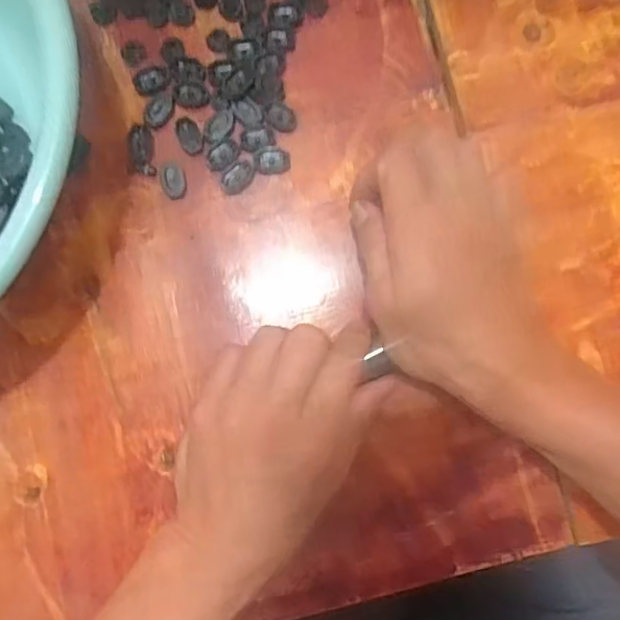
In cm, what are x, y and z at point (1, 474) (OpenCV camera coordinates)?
(-17.4, 9.3, 33.8)

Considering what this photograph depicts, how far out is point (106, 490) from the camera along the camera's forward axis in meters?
0.33

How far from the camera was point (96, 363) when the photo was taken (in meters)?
0.35

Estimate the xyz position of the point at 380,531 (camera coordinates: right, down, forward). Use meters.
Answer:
(0.040, 0.125, 0.338)

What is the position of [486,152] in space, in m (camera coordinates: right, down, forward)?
(0.107, -0.095, 0.362)

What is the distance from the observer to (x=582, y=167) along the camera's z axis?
0.36 m

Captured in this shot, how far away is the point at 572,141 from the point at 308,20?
0.18 m

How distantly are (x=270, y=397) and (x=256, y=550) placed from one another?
74 millimetres

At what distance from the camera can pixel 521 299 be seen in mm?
309

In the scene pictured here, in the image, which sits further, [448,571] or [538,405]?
[448,571]

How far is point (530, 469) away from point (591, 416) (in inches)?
2.91

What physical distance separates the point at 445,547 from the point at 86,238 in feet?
0.89

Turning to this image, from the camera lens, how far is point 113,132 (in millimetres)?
358

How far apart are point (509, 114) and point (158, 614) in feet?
1.10

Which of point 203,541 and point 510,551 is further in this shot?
point 510,551

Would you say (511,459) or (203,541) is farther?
(511,459)

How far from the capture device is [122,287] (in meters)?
0.35

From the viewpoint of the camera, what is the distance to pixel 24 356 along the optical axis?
0.34 meters

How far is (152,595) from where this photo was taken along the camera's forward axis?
11.16 inches

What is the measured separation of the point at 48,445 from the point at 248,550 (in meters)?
0.14

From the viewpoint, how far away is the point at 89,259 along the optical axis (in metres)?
0.35
